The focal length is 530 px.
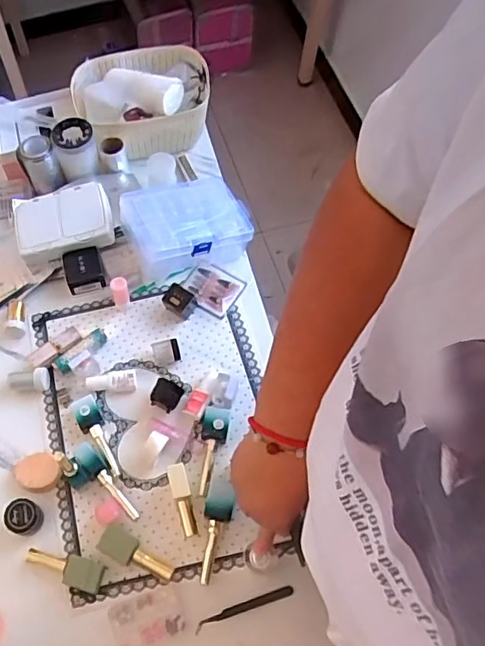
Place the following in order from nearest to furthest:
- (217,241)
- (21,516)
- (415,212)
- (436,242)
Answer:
(436,242)
(415,212)
(21,516)
(217,241)

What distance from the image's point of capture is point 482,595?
233mm

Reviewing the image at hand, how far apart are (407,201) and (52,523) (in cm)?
50.3

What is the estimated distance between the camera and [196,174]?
2.834 feet

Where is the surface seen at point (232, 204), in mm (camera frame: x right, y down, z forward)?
(-22, -169, 781)

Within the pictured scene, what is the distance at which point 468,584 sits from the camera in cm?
24.3

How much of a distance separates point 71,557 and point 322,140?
1.68m

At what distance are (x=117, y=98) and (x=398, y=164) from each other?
1.811 ft

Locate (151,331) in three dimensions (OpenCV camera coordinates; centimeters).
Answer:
(-13.1, 1.3, 71.5)

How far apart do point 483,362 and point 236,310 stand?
0.51 m

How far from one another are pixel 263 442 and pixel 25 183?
57.9 centimetres

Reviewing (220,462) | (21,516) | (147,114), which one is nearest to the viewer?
(21,516)

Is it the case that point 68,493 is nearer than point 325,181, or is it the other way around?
point 68,493

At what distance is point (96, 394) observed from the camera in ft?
2.15

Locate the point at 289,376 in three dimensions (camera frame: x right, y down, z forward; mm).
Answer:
(34, 46, 451)

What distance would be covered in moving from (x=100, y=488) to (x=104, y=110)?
1.809 ft

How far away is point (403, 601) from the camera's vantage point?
338mm

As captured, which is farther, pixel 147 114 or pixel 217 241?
pixel 147 114

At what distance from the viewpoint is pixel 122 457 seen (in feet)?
2.05

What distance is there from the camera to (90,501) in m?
0.60

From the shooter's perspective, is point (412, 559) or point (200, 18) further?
point (200, 18)

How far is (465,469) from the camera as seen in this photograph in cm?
24.2

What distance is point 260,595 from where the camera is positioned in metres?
0.57
